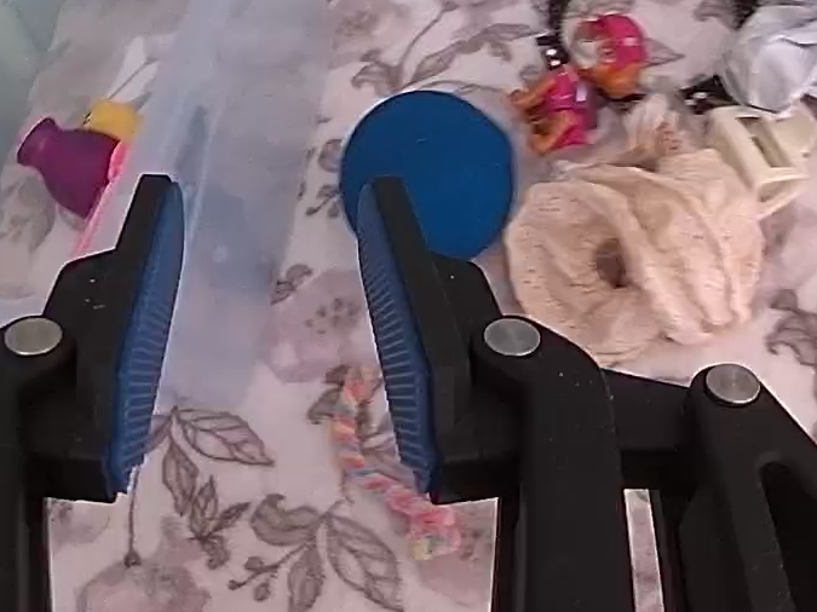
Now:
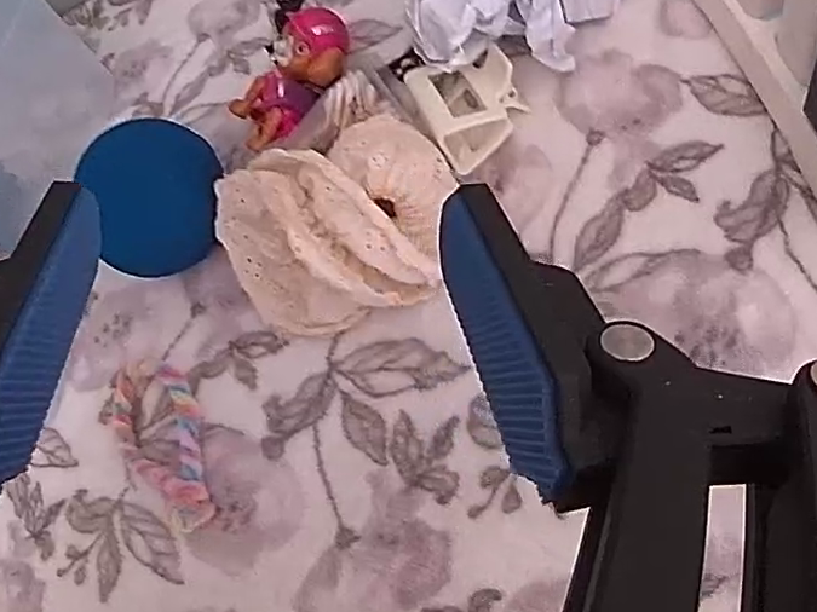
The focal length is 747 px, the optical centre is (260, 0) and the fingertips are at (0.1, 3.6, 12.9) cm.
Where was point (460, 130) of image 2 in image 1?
[771, 181]
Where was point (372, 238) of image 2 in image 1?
[714, 278]
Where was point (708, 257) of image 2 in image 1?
out of view
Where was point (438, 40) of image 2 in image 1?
[772, 89]
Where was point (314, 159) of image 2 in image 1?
[669, 185]
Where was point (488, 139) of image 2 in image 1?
[777, 194]
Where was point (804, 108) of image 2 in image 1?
out of view
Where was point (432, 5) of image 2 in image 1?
[777, 55]
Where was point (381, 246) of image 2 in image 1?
[719, 287]
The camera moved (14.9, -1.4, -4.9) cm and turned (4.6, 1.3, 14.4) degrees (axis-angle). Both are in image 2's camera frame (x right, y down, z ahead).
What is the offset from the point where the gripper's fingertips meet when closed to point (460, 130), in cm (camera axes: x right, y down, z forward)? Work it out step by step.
Same point in image 1: (771, 181)
Lens distortion: too large to triangulate
Depth by eye ≈ 31.5 cm
Right of the camera ≈ 8.7 cm
Down from the camera ≈ 5.7 cm
From the fingertips = (right, down, depth) - fingertips = (8.7, 5.7, 31.5) - (0.1, 3.6, 12.9) = (8.6, 2.1, 18.6) cm
Would the fingertips close on that exact spot? no
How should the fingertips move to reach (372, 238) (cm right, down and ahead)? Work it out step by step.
Same point in image 1: (714, 278)
Lens distortion: too large to triangulate
Depth by eye ≈ 27.8 cm
Right of the camera ≈ 4.4 cm
Down from the camera ≈ 9.3 cm
From the fingertips = (right, down, depth) - fingertips = (4.4, 9.3, 27.8) - (0.1, 3.6, 12.9) = (4.3, 5.7, 14.9) cm
Would the fingertips close on that exact spot? no
